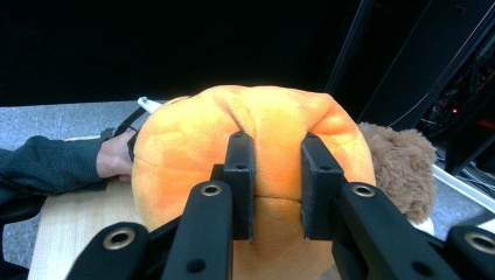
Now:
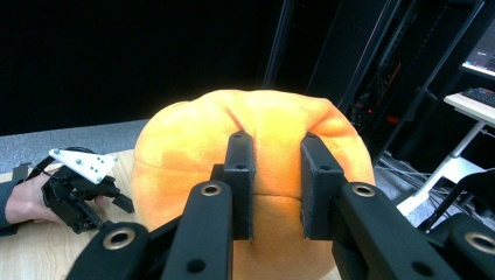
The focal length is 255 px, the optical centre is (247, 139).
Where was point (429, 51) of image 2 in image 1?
out of view
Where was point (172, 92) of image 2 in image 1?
[237, 73]
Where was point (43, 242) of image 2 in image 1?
[125, 206]
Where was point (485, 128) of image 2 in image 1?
out of view
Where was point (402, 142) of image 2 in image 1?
[493, 152]
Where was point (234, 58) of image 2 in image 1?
[304, 41]
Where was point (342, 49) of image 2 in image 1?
[437, 34]
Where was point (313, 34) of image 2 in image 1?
[402, 16]
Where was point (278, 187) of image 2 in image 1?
moved
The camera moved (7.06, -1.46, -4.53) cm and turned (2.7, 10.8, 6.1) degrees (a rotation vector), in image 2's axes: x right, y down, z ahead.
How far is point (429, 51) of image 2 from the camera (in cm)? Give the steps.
Same point in image 1: out of view, so can't triangulate
Depth by eye: about 161.7 cm
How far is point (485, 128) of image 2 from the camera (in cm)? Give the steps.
Same point in image 1: out of view, so can't triangulate
Depth by eye: about 135.5 cm
